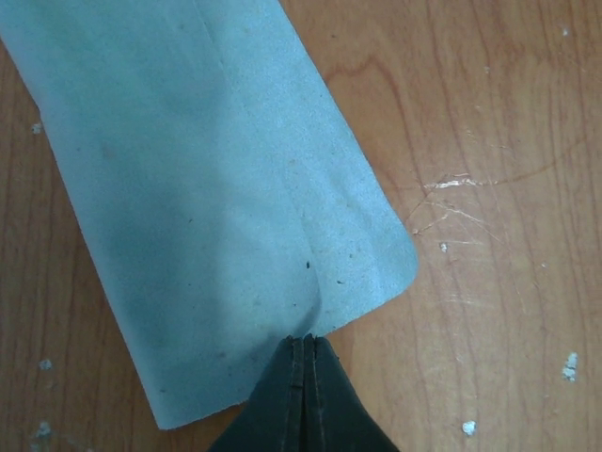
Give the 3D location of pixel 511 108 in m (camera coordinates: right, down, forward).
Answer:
(0.061, -0.034, 0.103)

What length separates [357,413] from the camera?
5.9 cm

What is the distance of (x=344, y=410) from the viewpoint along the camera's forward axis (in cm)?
6.0

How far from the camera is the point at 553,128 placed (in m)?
0.103

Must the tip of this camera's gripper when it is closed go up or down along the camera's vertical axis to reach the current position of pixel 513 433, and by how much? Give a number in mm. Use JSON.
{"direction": "down", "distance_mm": 21}

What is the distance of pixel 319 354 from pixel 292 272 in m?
0.024

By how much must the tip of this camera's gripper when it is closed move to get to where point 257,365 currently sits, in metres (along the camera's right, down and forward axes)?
(-0.012, 0.002, 0.002)

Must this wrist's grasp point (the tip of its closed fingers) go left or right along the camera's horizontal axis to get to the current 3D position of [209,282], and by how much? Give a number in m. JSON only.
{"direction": "left", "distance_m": 0.025}

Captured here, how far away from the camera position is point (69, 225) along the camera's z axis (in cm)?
10.0

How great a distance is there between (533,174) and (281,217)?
2.82 inches

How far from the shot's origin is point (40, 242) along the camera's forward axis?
0.099 m

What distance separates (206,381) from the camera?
0.097 m

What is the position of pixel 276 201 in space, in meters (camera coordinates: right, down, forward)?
(-0.006, -0.007, 0.099)

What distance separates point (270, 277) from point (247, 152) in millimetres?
34

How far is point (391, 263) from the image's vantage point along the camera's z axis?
3.91 inches

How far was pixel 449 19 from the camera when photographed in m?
0.105

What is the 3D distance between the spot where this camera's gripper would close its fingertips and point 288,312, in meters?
0.013

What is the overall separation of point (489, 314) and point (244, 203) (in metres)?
0.073

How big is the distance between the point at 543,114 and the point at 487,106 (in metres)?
0.016

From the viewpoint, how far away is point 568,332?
3.92 inches

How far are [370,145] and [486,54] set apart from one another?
0.142 feet

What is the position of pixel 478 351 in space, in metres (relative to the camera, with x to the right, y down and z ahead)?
(0.049, 0.034, 0.099)
